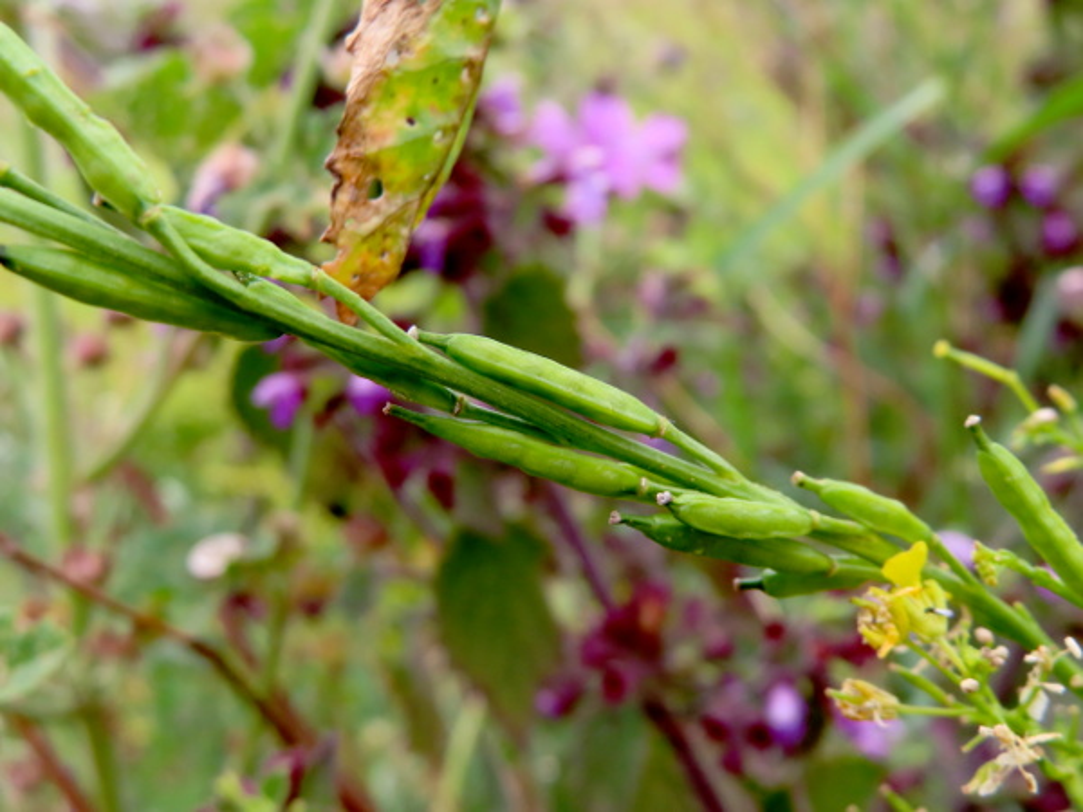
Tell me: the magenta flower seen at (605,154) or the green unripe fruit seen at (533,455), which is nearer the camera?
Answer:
The green unripe fruit.
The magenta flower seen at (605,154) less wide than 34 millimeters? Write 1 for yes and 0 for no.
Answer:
1
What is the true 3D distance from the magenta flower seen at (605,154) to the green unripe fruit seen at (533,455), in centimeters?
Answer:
About 13.0 centimeters.
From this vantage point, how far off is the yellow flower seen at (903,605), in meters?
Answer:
About 0.127 meters.
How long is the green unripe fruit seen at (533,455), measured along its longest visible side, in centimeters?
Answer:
About 1.9 centimeters.
